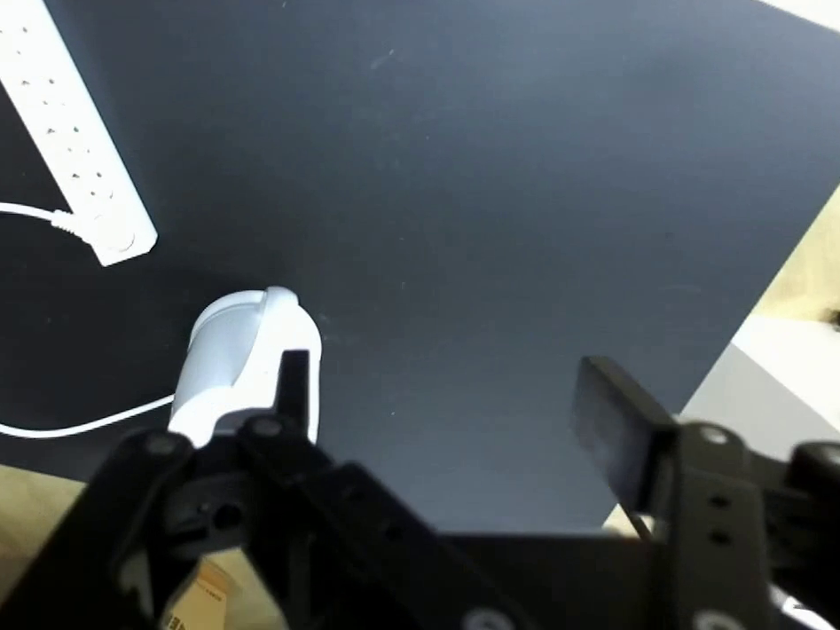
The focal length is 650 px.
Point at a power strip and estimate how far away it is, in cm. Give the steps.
Position in the image: (38, 100)
Endpoints: (29, 132), (91, 99)
Size in the image = sqrt((91 - 29)**2 + (132 - 99)**2) = 70 px
Real size ~ 6.3 cm
Distance from the camera = focal length * real size / size in the image = 650 * 6.3 / 70 = 58.5 cm
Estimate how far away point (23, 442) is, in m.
0.731
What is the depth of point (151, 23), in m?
0.538
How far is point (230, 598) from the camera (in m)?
1.914
